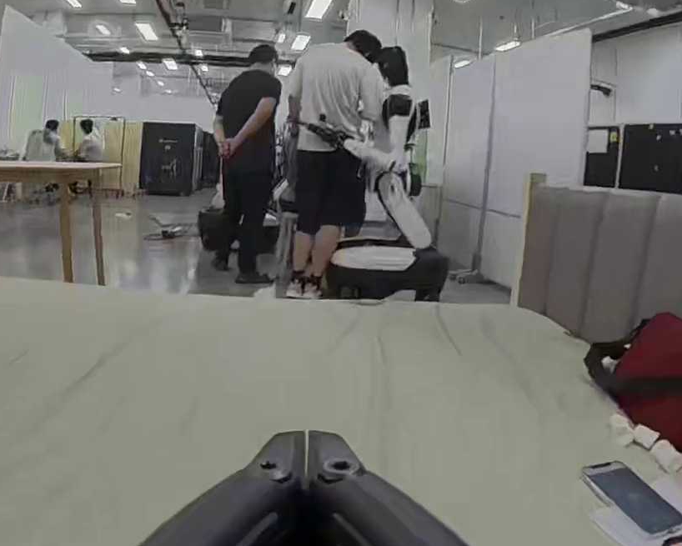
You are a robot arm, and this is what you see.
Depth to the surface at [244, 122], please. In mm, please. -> about 2794 mm
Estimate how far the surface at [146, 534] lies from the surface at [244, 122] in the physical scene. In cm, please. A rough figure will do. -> about 273 cm
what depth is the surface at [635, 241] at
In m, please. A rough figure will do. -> about 0.82 m
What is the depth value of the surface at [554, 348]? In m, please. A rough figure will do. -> about 0.94 m
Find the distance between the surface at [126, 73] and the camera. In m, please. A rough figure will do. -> about 7.12 m
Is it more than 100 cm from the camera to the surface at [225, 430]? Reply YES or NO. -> NO
